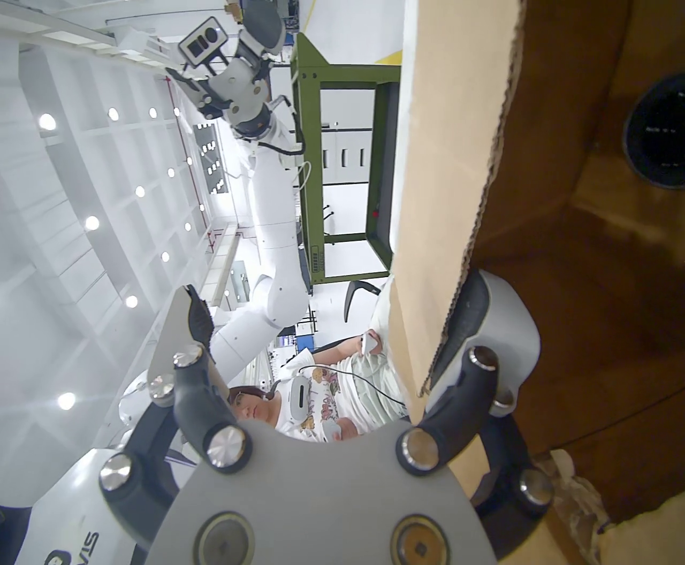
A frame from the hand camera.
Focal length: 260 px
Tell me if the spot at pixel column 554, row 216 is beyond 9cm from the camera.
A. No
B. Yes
B. Yes
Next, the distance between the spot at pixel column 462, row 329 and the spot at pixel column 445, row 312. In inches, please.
0.5in.
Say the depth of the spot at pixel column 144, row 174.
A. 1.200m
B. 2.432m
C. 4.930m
C. 4.930m
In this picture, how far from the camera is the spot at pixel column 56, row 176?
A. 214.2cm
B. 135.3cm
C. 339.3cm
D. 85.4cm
C. 339.3cm
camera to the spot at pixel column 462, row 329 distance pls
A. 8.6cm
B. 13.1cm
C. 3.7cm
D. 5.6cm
A. 8.6cm
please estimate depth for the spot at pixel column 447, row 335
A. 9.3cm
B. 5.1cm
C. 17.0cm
A. 9.3cm
